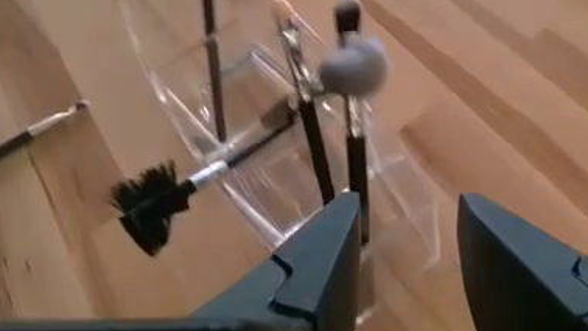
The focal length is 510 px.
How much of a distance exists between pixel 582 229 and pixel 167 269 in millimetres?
210

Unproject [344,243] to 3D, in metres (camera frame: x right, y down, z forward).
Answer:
(0.008, 0.012, 0.081)

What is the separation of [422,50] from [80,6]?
0.260 meters

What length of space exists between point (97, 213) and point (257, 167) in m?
0.096

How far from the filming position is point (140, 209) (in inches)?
6.42

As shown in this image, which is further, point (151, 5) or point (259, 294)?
point (151, 5)

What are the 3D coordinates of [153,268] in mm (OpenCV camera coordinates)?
(-72, 53, 284)

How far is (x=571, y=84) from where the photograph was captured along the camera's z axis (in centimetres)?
25.8

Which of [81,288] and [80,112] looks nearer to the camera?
[81,288]

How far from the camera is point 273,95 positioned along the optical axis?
0.310m

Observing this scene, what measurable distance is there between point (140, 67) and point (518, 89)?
242 mm

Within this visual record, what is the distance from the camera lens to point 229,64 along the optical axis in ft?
1.084

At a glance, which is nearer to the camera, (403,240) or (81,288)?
(403,240)

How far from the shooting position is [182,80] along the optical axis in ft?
1.101

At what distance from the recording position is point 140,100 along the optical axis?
1.108ft

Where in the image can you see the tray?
(266, 100)

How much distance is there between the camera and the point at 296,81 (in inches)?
7.45

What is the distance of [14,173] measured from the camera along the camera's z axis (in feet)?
1.111
